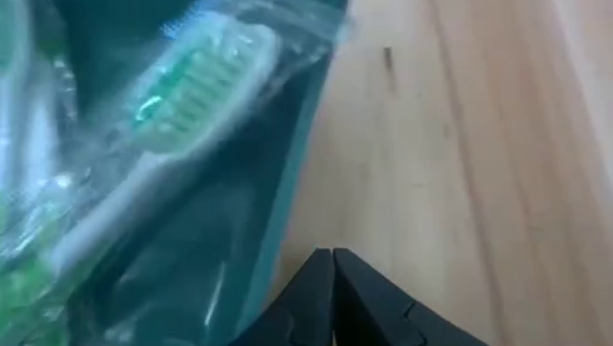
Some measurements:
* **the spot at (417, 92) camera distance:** 123 mm
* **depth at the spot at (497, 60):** 121 mm
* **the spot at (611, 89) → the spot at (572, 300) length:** 58 mm
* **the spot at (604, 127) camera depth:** 107 mm
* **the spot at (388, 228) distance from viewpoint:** 112 mm
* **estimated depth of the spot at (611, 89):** 110 mm
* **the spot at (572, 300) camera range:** 96 mm
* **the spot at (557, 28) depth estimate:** 119 mm
